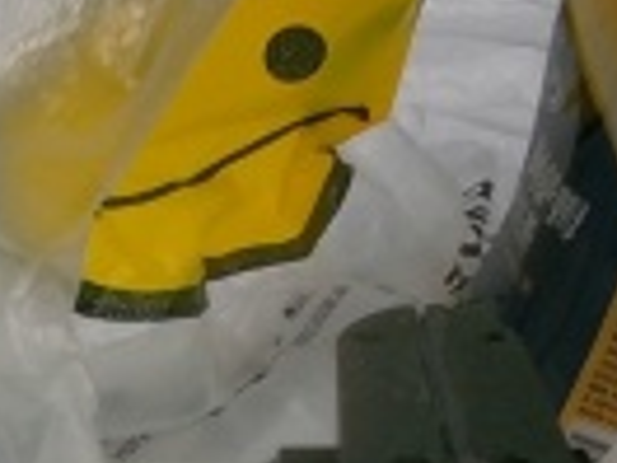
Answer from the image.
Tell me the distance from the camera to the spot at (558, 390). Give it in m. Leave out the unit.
0.188
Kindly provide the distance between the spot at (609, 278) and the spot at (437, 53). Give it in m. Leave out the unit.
0.209
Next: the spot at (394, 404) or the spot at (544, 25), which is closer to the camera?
spot at (394, 404)
